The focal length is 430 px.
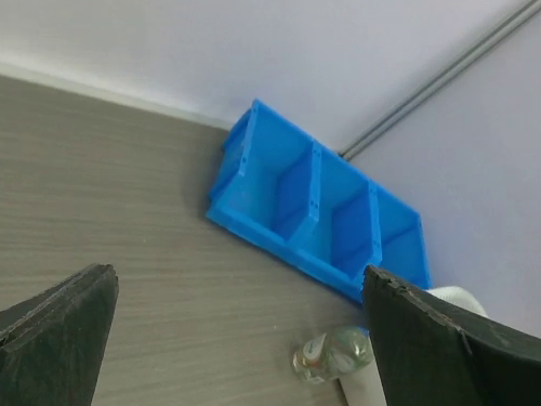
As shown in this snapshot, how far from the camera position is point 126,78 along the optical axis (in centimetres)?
73.0

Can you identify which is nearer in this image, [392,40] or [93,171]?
[93,171]

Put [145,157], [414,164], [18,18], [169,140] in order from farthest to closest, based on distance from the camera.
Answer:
[414,164] → [169,140] → [145,157] → [18,18]

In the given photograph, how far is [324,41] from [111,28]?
37.3cm

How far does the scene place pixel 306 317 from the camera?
73.8 cm

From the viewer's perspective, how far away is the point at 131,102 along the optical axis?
0.747 metres

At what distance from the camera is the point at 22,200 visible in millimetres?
529

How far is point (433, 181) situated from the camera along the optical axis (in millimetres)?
971

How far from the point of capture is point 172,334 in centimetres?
56.6

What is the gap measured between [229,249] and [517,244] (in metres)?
0.551

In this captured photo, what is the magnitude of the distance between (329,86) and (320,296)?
43.5cm

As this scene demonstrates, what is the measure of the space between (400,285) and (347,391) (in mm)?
649

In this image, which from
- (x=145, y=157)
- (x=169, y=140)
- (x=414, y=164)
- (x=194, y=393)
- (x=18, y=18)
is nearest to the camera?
(x=194, y=393)

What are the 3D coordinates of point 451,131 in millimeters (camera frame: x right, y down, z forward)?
(394, -155, 951)

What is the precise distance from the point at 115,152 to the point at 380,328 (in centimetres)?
61.7

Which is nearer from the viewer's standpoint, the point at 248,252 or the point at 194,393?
the point at 194,393

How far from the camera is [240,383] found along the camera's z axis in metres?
0.590

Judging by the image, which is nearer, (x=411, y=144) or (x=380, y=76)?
(x=380, y=76)

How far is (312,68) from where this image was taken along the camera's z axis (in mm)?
847

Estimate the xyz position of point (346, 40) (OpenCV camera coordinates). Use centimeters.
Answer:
(14.1, -30.1, 80.9)

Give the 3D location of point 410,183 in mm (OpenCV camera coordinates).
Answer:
(326, -45, 1012)

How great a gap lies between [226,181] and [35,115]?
302 mm

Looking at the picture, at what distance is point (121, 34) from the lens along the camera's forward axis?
0.654 m
